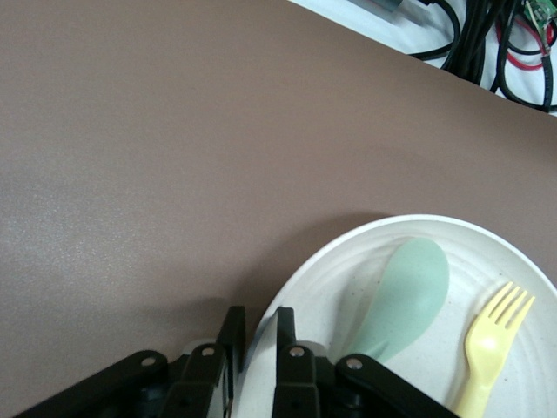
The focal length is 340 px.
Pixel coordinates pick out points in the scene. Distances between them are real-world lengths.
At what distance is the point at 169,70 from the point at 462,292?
207 millimetres

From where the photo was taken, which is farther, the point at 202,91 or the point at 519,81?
the point at 519,81

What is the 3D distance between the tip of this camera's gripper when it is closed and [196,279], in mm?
43

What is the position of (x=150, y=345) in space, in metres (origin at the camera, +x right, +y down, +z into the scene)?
(-0.062, 0.063, 0.159)

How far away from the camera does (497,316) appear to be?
19.2 centimetres

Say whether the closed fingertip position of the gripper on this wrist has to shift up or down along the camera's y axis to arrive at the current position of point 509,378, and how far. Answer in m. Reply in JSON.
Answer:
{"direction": "down", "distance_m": 0.032}

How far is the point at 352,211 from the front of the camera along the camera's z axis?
0.195 meters

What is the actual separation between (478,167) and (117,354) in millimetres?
236

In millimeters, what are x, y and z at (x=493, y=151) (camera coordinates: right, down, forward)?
(144, -41, 226)

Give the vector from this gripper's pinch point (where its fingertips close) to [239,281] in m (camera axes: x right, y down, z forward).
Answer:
(-0.011, -0.027, 0.009)

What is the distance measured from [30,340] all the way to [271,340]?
108 millimetres

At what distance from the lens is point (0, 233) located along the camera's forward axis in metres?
0.153

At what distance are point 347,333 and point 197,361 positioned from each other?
0.089 metres

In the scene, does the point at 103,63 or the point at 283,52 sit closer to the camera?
the point at 103,63

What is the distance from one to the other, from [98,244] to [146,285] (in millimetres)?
30

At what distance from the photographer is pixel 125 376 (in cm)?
10.3

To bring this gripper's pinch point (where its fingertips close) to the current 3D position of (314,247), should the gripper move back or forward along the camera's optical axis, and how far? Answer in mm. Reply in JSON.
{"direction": "forward", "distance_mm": 22}

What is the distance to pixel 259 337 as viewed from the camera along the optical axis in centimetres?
15.7

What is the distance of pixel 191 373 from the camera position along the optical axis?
10.5cm

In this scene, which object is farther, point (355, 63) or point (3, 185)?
point (355, 63)

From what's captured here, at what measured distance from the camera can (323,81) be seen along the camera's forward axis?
20.5 cm

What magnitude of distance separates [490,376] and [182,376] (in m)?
0.172

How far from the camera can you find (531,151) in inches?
9.19

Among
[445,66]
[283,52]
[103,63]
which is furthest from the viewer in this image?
[445,66]

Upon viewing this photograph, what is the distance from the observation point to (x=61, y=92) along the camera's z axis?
169mm

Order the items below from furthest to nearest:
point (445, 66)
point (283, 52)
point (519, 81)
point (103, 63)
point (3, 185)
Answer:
1. point (519, 81)
2. point (445, 66)
3. point (283, 52)
4. point (103, 63)
5. point (3, 185)

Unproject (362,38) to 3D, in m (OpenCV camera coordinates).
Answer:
(0.053, -0.113, 0.218)
